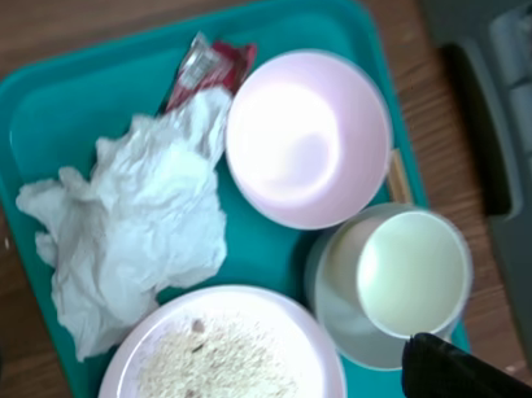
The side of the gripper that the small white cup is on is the right.
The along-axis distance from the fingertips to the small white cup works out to 170 mm.
